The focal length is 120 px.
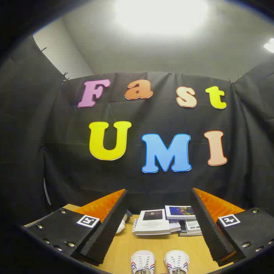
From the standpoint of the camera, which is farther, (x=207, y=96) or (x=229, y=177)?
(x=207, y=96)

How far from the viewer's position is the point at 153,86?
3.313ft

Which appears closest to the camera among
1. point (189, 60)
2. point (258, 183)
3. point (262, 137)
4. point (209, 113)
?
point (258, 183)

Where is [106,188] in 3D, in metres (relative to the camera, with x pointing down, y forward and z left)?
(0.417, 0.821, 0.234)

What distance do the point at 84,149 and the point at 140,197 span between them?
22.92 inches

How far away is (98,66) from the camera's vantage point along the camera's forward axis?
229.8 cm

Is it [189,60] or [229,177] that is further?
[189,60]

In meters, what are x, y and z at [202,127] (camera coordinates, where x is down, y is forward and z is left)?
(-0.091, 0.860, -0.497)

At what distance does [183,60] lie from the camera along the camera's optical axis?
6.025 feet

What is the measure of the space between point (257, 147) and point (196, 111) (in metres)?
0.592

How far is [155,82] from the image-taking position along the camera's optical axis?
1020 mm

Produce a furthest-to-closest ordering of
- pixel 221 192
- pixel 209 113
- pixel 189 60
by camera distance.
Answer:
pixel 189 60, pixel 209 113, pixel 221 192

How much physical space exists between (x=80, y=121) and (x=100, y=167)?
0.464 meters

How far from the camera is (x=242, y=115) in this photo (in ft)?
2.470

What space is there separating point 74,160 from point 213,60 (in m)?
2.754

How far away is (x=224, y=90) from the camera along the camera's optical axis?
35.49 inches

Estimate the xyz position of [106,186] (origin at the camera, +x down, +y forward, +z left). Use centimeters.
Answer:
(40.8, 82.4, 24.0)

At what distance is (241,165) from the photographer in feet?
2.169

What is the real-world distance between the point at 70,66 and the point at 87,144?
186.8 centimetres

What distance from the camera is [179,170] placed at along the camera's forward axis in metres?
0.805

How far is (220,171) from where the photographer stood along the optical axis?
29.56 inches

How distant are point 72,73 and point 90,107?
4.893 ft
